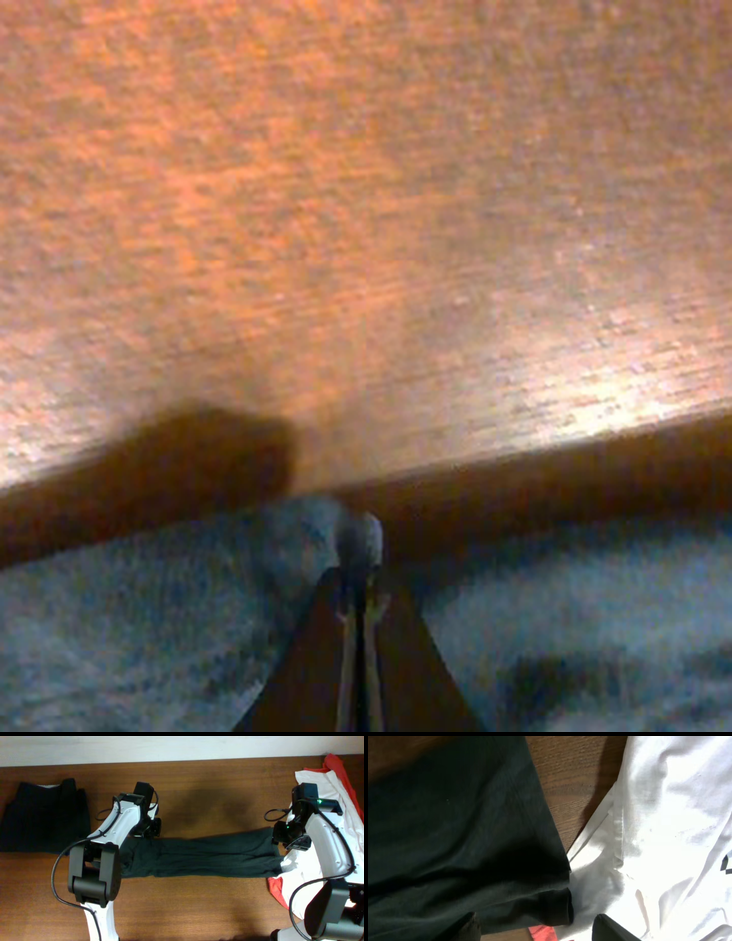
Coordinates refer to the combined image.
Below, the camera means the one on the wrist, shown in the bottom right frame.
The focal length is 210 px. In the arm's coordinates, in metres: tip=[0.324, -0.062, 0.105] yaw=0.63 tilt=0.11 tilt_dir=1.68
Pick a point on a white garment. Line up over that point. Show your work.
White garment: pixel (666, 829)
Spot straight below the gripper: (530, 846)
Gap right in the image: about 0.117 m
Gap up in the image: about 0.021 m
Image right, in the arm's axes = (cos(yaw), sin(yaw)) = (cos(0.63), sin(0.63)) = (0.808, 0.589)
Image up, in the arm's axes = (-sin(yaw), cos(yaw)) = (-0.589, 0.808)
Move = gap right * image right + gap up * image up = 0.117 * (0.808, 0.589) + 0.021 * (-0.589, 0.808) = (0.082, 0.086) m
Target = tip + move = (0.324, -0.062) + (0.082, 0.086) = (0.406, 0.024) m
Length of the move = sqrt(0.082^2 + 0.086^2) = 0.119 m
Already lined up (within 0.02 m)? 0.119 >= 0.02, so no
